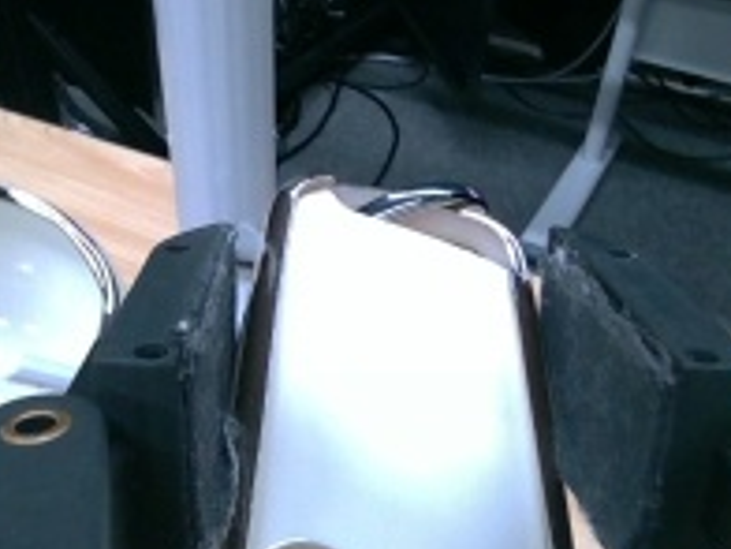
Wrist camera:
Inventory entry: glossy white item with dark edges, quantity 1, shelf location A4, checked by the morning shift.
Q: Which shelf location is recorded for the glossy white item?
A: Shelf A4
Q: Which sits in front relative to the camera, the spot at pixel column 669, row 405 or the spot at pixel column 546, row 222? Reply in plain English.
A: Comparing how far the spot at pixel column 669, row 405 and the spot at pixel column 546, row 222 are from the camera, the nearer is the spot at pixel column 669, row 405.
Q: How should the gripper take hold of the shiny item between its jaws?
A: Gently, squeezing evenly from both sides.
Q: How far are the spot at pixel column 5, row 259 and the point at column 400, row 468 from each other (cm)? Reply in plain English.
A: The distance from the spot at pixel column 5, row 259 to the point at column 400, row 468 is 28.9 cm.
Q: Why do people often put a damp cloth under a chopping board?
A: The damp cloth stops the board from slipping while they cut.
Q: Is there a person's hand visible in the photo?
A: No, none visible.
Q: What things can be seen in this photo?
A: Two dark padded gripper jaws, a glossy white object with dark edges, a rounded white item with a dark rim, a pale upright post, black cables, a wooden surface and a grey floor.
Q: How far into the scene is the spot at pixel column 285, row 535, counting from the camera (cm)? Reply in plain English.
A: The scene depth at the spot at pixel column 285, row 535 is 8.3 cm.
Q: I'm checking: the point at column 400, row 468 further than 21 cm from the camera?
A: No.
